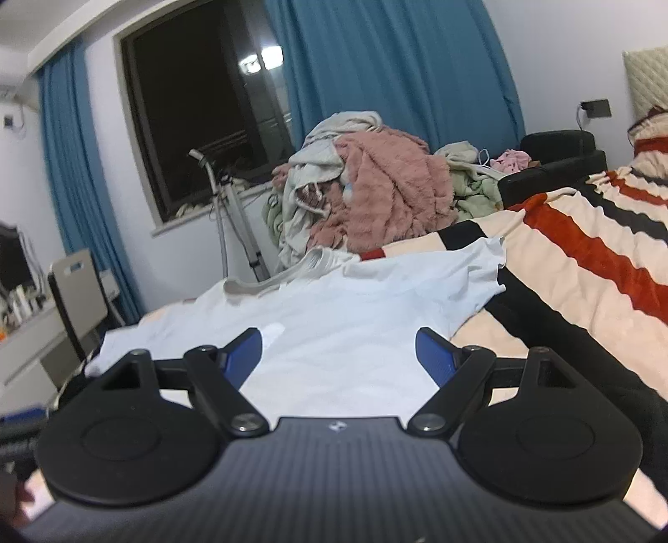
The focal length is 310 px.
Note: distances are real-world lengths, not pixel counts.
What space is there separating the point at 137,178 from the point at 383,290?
69.42 inches

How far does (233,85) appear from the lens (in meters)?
1.580

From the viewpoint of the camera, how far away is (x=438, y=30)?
4.619 feet

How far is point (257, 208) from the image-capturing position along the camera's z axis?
1.569 meters

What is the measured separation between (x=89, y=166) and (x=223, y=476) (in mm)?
2143

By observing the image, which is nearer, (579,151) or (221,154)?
(579,151)

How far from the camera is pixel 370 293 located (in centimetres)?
47.7

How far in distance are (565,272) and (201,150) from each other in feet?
6.117

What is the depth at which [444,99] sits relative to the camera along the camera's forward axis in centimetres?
153.8

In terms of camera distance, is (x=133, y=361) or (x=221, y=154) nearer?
(x=133, y=361)

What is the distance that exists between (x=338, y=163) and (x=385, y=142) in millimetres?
210

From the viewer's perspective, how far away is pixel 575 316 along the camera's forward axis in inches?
11.50

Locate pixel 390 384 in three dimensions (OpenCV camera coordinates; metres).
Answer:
(0.051, 0.128, 0.293)

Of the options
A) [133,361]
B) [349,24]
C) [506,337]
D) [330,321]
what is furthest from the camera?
[349,24]

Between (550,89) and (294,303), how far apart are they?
5.774 ft

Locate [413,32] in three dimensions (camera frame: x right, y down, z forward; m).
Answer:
(0.428, -1.304, 1.411)

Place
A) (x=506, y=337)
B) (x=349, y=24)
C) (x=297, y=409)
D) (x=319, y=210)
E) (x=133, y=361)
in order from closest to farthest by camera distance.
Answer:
(x=133, y=361), (x=297, y=409), (x=506, y=337), (x=319, y=210), (x=349, y=24)

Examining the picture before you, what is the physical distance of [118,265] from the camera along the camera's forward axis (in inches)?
61.48

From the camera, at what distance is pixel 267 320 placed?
499 mm

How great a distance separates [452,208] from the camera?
1.201 m

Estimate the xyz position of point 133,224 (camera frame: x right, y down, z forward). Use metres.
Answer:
(-1.278, -0.206, 1.609)

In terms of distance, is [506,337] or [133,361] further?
[506,337]

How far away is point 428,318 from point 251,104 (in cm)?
171.3
